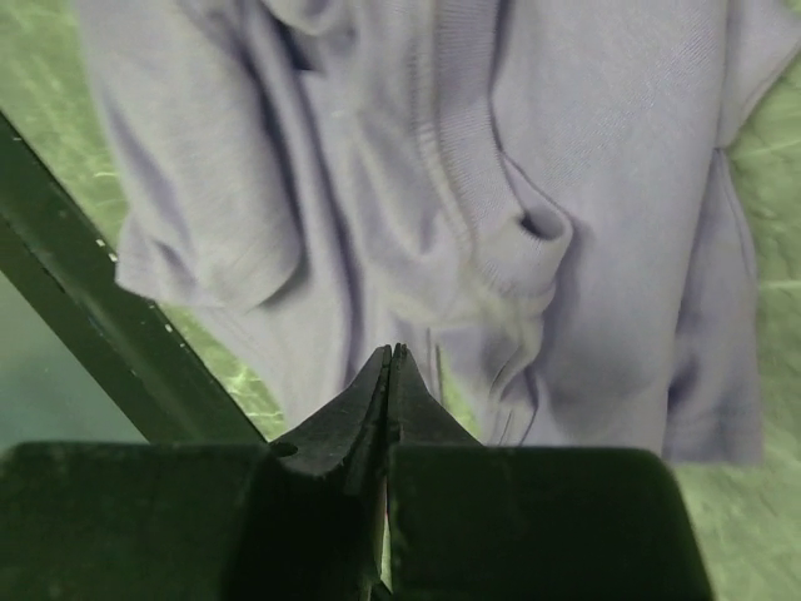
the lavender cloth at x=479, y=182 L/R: right
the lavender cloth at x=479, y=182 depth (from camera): 163 millimeters
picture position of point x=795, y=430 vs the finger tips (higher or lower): lower
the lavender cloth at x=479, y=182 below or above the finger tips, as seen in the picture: above
